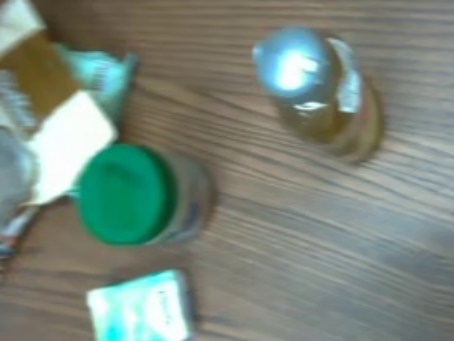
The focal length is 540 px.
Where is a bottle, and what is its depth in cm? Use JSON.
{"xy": [323, 96], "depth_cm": 24.0}
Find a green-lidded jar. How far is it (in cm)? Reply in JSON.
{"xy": [143, 186], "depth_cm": 34.1}
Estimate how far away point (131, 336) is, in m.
0.40
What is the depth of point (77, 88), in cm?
39.1
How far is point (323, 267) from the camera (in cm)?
38.1
